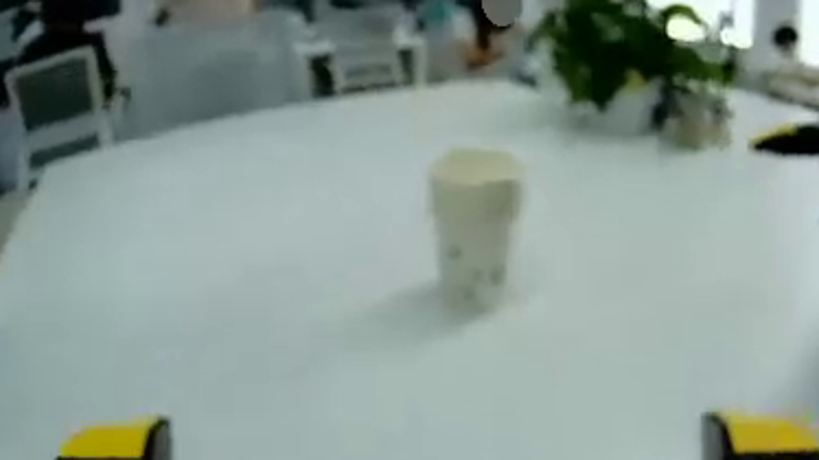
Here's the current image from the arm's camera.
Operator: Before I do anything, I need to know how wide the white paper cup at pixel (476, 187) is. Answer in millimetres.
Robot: 56 mm
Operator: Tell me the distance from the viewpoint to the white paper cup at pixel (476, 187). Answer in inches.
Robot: 12.3 in
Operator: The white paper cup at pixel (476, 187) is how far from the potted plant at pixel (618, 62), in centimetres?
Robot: 60.5 cm
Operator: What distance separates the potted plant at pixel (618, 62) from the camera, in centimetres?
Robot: 75.6 cm
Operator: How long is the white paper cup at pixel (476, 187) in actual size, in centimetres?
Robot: 12.4 cm
